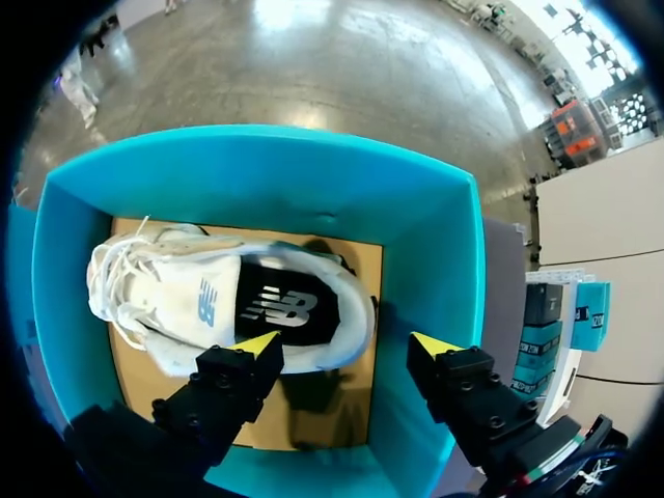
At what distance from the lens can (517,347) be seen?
300mm

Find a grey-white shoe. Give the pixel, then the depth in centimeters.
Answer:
(198, 301), 10.4 centimeters

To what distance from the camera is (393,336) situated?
192 millimetres

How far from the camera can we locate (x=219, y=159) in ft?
0.307

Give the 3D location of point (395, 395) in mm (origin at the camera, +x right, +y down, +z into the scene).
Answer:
(46, 132, 170)

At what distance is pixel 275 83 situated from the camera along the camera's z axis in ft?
3.470

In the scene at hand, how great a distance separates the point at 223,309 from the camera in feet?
0.343

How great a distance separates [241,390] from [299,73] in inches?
67.53

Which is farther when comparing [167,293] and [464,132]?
[464,132]

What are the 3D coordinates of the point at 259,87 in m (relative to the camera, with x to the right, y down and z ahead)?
(-0.564, -1.089, 1.028)

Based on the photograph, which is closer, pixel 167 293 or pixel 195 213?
pixel 167 293

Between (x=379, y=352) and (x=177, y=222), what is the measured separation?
0.851 feet

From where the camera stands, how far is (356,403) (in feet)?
0.696

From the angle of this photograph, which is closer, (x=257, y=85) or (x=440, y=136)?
(x=257, y=85)

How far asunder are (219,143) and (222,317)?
9.1 cm

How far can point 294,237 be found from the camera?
0.698 feet

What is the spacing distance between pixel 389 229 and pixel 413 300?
6.4 cm

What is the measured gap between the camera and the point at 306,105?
109.2 centimetres
